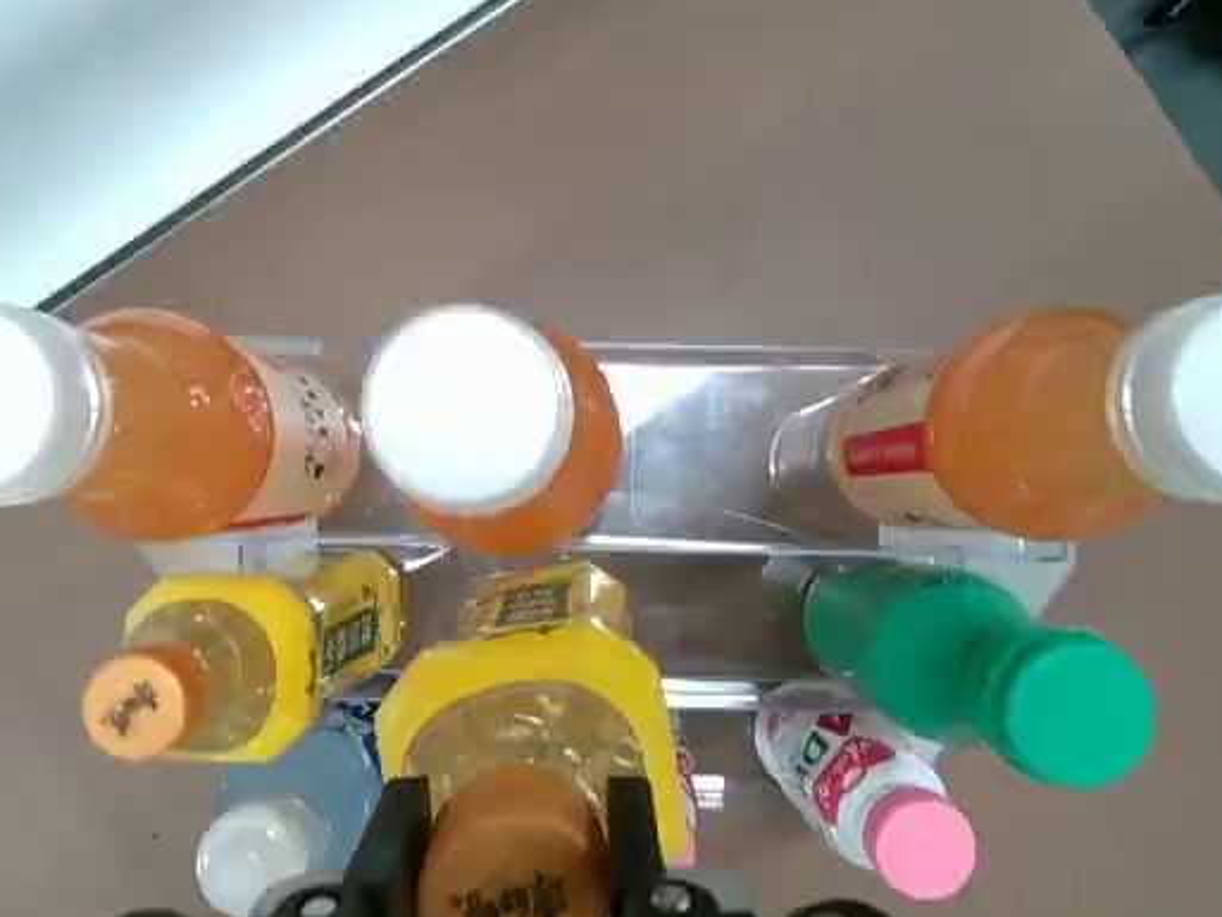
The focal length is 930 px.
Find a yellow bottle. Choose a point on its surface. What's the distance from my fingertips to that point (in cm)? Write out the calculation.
Where the fingertips would meet: pixel (524, 815), depth: about 15.6 cm
Yellow bottle: pixel (225, 672), depth: about 26.8 cm
Forward = object depth - fingertip depth = 26.8 - 15.6 = 11.2 cm
Right of the fingertips: about -9.4 cm
Down from the fingertips: about -0.2 cm
Distance = sqrt(forward^2 + right^2 + down^2) = sqrt(11.2^2 + (-9.4)^2 + (-0.2)^2) = 14.6 cm
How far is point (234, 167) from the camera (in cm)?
56.3
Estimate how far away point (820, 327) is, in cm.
55.6
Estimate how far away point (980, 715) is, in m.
0.274
